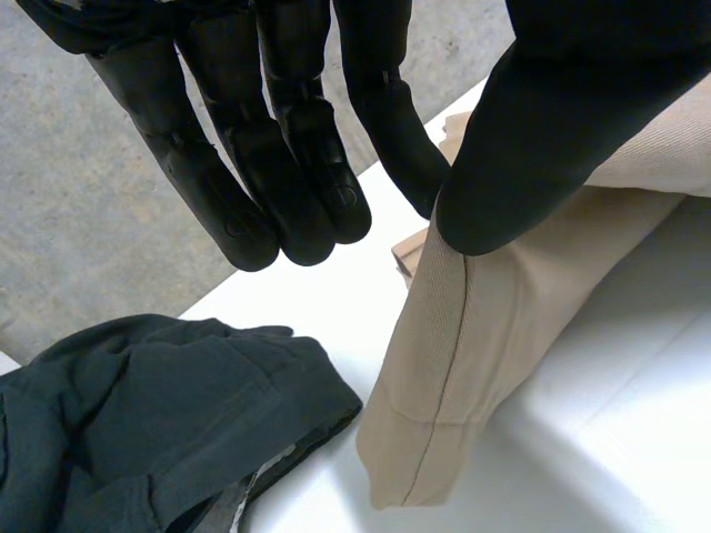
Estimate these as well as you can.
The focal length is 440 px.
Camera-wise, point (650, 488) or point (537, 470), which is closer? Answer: Point (650, 488).
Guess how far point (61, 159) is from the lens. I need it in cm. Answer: 54.7 cm.
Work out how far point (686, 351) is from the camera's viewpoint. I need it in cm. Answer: 16.9 cm.
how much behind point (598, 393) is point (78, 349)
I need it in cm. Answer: 19.5 cm.
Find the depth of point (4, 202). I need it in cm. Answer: 53.8 cm.
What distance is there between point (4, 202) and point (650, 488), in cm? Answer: 68.4 cm.
